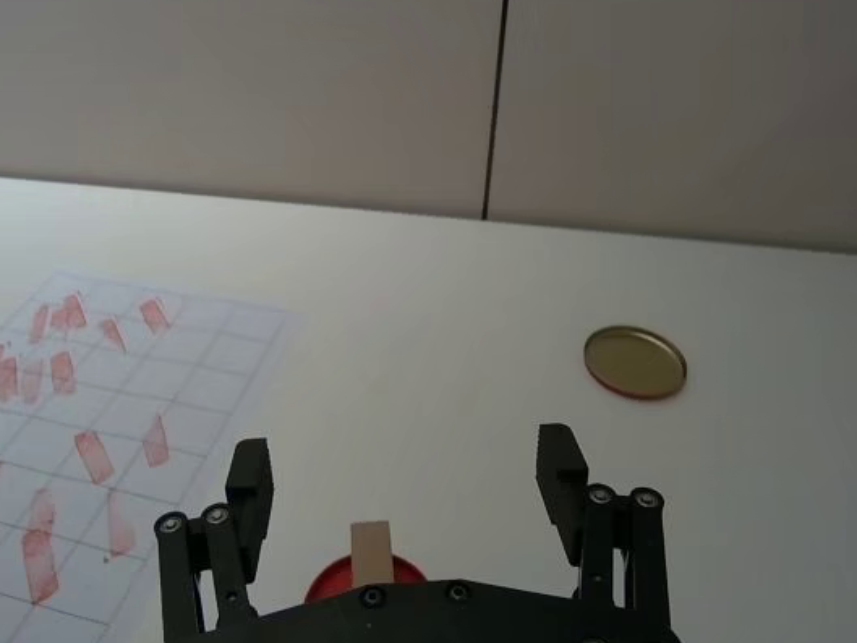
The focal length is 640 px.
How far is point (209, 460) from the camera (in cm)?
36.6
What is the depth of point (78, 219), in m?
0.543
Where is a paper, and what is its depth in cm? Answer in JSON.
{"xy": [23, 481], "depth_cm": 35.5}
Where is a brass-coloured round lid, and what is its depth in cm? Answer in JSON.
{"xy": [632, 360], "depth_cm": 41.4}
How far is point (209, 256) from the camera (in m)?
0.503
